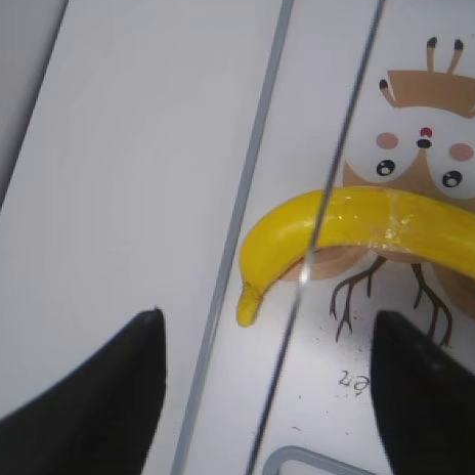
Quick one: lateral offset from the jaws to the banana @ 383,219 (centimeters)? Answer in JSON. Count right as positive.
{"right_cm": 6.7}

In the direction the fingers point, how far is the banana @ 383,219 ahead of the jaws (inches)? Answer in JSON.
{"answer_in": 6.3}

